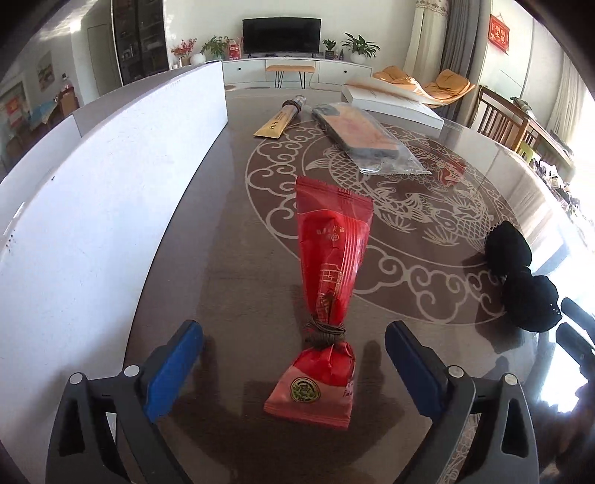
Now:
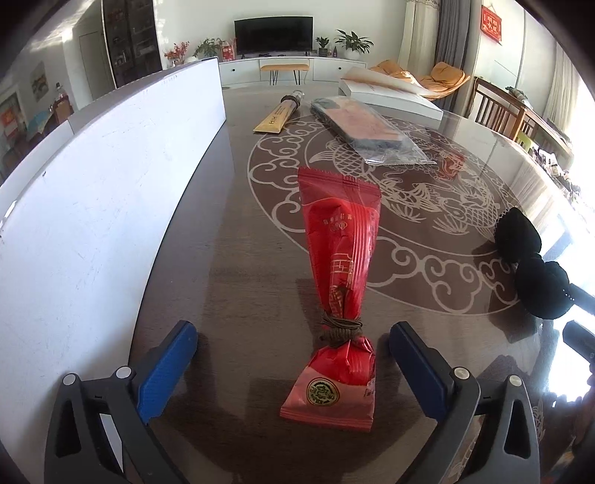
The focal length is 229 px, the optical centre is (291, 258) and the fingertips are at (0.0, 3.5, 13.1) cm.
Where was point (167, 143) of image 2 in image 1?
[168, 148]
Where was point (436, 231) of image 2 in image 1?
[425, 241]
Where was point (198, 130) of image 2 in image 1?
[199, 134]
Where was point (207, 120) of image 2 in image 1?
[208, 125]
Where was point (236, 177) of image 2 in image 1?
[234, 181]
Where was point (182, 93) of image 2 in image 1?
[184, 99]
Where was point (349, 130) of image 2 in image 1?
[347, 138]
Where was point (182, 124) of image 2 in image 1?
[183, 129]
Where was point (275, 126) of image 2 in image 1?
[275, 131]
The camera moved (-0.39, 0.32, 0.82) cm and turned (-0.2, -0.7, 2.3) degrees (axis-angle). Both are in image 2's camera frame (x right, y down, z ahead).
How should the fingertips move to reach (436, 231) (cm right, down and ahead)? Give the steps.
Same point in image 1: (425, 241)
Lens distortion: too large to triangulate
Depth by eye ≈ 15.6 cm
Right of the camera ≈ 11.5 cm
Down from the camera ≈ -2.2 cm
From the fingertips = (right, down, depth) - fingertips = (11.5, -2.2, 15.6) - (0.0, 3.5, 13.1) = (11.5, -5.7, 2.5) cm
Between the fingers? no
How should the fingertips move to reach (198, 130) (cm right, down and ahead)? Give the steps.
Same point in image 1: (199, 134)
Lens distortion: too large to triangulate
Depth by eye ≈ 19.6 cm
Right of the camera ≈ -9.7 cm
Down from the camera ≈ -13.2 cm
From the fingertips = (right, down, depth) - fingertips = (-9.7, -13.2, 19.6) - (0.0, 3.5, 13.1) = (-9.7, -16.7, 6.5) cm
Between the fingers? no
